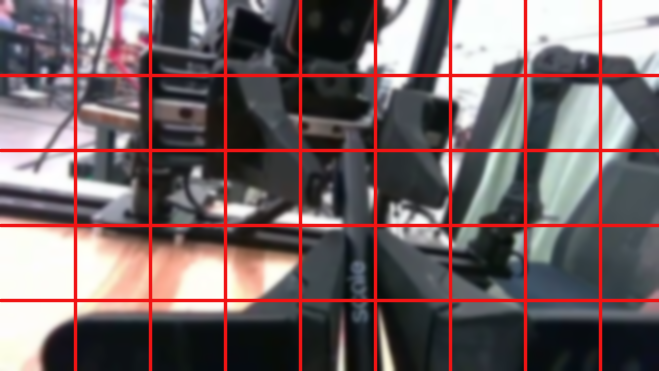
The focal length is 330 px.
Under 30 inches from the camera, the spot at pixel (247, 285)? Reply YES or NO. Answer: YES.
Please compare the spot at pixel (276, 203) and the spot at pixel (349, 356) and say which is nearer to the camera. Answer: The spot at pixel (349, 356).
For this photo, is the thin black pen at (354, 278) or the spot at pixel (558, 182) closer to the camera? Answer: The thin black pen at (354, 278).
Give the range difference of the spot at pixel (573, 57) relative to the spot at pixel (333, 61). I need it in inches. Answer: 13.9 inches.
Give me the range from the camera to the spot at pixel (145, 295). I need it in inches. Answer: 14.6 inches.
